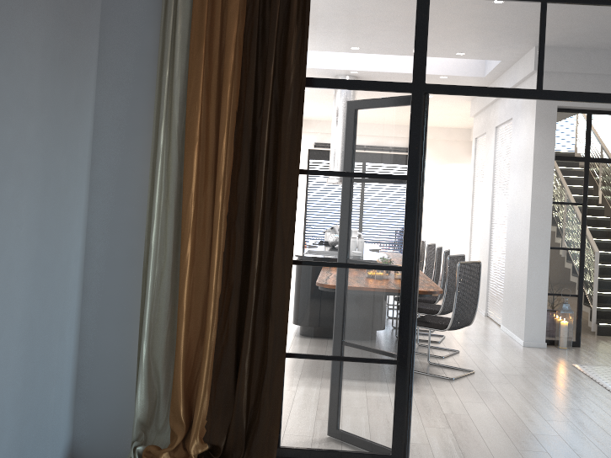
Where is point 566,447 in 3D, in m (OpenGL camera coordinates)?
(1.64, -1.37, -4.73)

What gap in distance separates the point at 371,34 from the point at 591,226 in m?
8.29

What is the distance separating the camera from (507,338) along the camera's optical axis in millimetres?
8775

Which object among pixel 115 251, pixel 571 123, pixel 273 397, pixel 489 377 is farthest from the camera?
pixel 571 123

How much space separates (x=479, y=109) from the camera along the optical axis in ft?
38.0

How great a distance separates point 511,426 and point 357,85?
2.61m

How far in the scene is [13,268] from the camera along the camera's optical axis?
3.23m

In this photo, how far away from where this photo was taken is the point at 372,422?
424 centimetres

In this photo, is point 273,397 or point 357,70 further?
point 357,70

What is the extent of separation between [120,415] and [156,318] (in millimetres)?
575

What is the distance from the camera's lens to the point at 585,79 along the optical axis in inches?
162

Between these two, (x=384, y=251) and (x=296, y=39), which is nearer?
(x=296, y=39)

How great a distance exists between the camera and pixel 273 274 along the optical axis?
3857 mm

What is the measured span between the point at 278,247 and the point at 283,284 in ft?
0.63

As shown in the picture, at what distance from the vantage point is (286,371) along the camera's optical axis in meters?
4.26

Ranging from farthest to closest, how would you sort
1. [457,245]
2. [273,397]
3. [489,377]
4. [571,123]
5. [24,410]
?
1. [457,245]
2. [571,123]
3. [489,377]
4. [273,397]
5. [24,410]

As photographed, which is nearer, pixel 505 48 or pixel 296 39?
pixel 296 39

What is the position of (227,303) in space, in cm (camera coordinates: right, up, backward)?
(-41, -39, -394)

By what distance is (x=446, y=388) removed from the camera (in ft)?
20.1

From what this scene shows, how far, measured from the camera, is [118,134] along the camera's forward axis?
4051 mm

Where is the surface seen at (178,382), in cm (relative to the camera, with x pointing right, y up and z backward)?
(-65, -78, -389)

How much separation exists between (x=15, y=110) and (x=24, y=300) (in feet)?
2.78

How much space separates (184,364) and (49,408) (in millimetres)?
676
